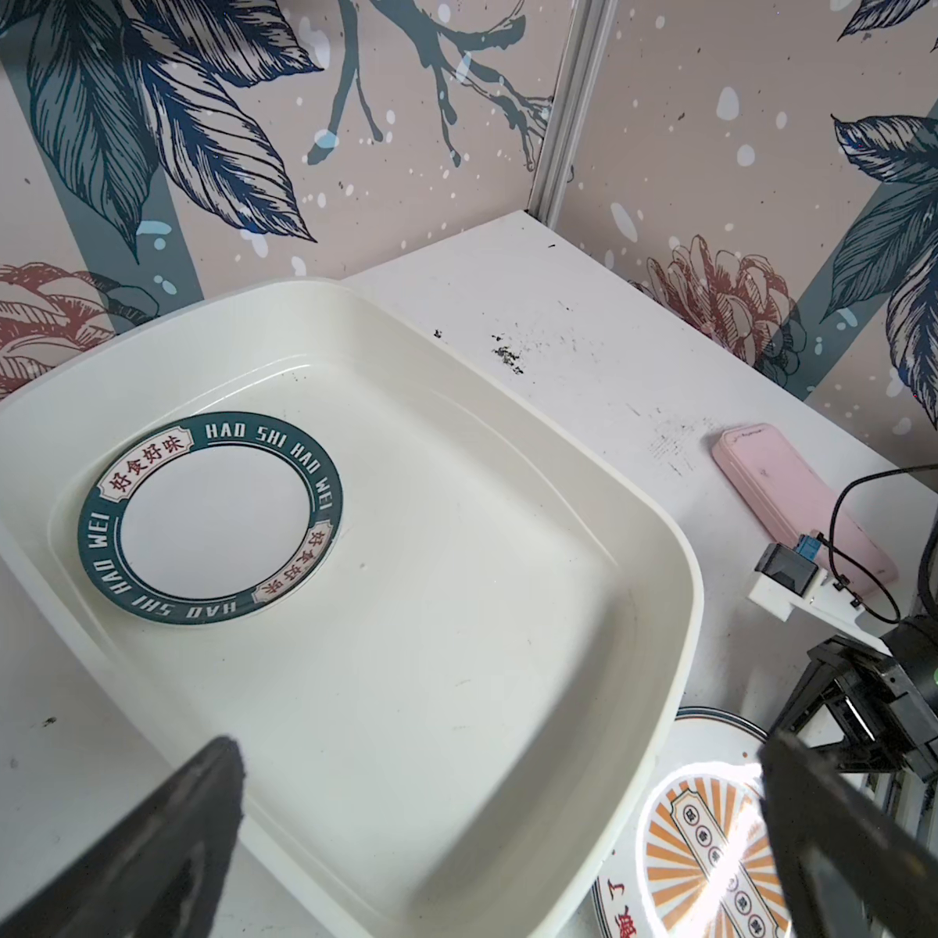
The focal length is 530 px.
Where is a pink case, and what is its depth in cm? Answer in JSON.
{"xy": [788, 496], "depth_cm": 55.5}
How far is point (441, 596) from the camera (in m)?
0.431
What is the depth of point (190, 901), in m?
0.080
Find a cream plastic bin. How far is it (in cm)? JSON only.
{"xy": [444, 701], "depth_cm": 38.3}
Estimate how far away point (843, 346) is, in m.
0.704
